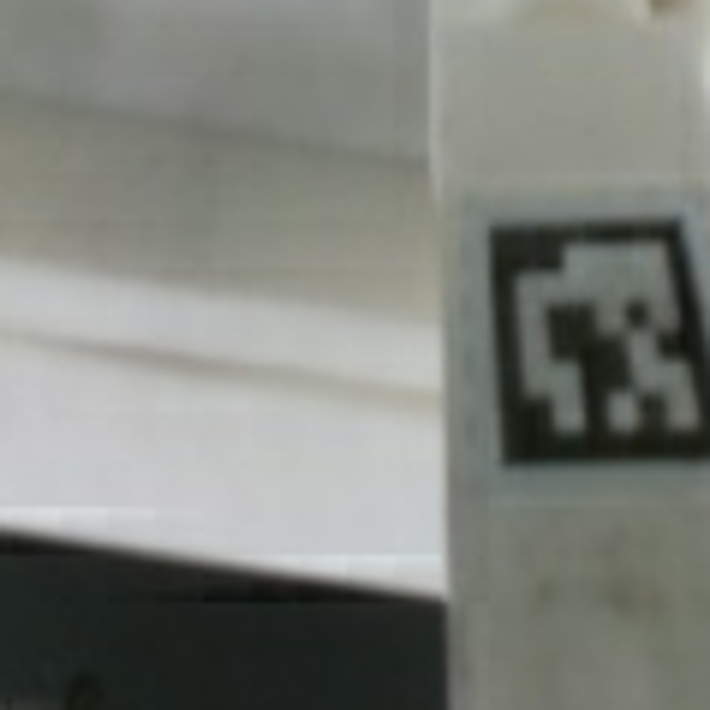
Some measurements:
Query: Tell me the distance from the viewpoint to the panel at (74, 199). No need to be exact. Don't use digits.
Result: fifteen centimetres
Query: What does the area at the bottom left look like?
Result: It is a very dark, almost black area below a pale edge.
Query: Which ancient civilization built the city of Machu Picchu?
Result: The Inca built Machu Picchu.
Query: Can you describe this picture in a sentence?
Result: A blurry close-up shows a pale upright surface with a black and white square-patterned marker on the right, and pale slanting bands above a dark area on the left.
Query: How far are the panel at (74, 199) and the point at (611, 408) from each other? No need to be exact. Don't use digits.
Result: nine centimetres
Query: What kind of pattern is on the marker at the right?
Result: A blocky black and white pattern with a black border
